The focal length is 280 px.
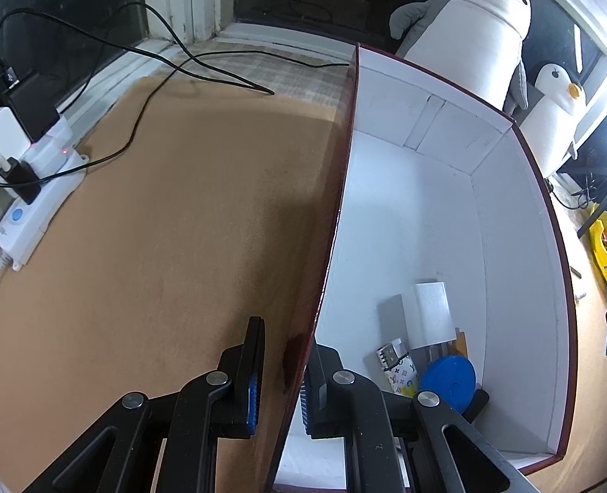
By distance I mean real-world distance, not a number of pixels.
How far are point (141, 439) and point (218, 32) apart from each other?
54.2cm

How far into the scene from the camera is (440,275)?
225mm

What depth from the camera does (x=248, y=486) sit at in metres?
0.128

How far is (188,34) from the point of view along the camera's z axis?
0.336 metres

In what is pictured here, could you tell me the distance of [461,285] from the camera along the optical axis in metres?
0.225

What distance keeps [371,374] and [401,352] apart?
0.027m

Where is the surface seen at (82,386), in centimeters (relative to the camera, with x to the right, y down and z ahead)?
(-15.7, 10.1, 13.2)

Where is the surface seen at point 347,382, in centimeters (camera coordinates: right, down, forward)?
(1.4, 4.0, 7.5)

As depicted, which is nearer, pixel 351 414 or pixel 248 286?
pixel 351 414

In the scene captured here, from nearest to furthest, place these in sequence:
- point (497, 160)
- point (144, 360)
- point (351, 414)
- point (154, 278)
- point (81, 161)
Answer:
point (351, 414), point (144, 360), point (154, 278), point (81, 161), point (497, 160)

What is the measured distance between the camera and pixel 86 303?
0.160 metres

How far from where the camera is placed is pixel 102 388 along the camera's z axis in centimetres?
13.6

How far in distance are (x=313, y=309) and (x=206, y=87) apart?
322 mm

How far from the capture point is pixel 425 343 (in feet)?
0.563

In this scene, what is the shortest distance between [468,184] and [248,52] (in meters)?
0.368

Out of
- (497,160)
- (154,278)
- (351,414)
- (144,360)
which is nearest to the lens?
(351,414)

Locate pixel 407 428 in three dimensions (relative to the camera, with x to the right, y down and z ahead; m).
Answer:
(0.032, 0.052, 0.063)

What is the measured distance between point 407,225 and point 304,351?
19.0 cm

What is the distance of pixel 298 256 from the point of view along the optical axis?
0.209 m

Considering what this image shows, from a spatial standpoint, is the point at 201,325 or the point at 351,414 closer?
the point at 351,414

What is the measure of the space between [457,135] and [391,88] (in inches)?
3.64

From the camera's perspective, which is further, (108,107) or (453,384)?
(108,107)

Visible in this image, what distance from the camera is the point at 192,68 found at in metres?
0.312
